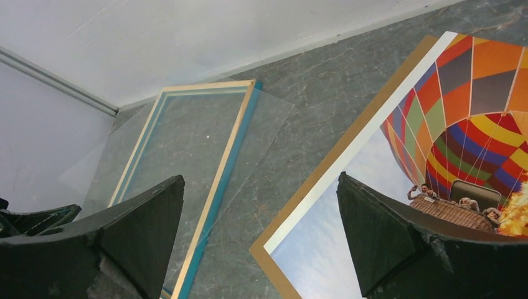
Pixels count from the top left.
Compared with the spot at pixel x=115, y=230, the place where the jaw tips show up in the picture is higher.
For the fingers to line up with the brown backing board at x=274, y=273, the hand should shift 1.8 cm right.
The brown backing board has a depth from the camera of 36.9 cm.
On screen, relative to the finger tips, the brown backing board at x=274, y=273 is lower.
